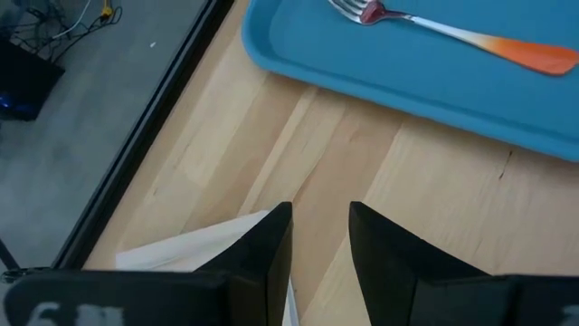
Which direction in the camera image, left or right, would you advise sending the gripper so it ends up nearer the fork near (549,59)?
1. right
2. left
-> 1
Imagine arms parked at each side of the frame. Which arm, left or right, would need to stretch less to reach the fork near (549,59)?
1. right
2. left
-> 1
